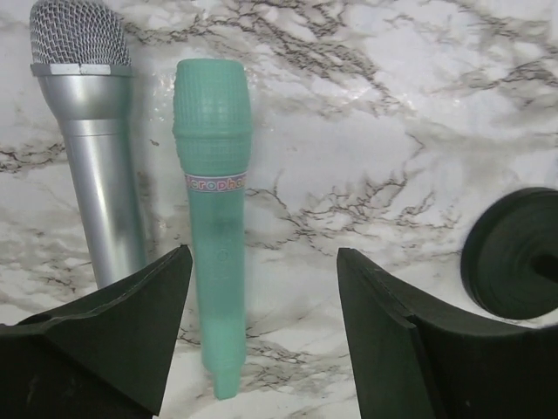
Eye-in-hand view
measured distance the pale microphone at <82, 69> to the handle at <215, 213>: 3.8 in
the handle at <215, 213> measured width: 1.2 in
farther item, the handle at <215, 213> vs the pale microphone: The handle
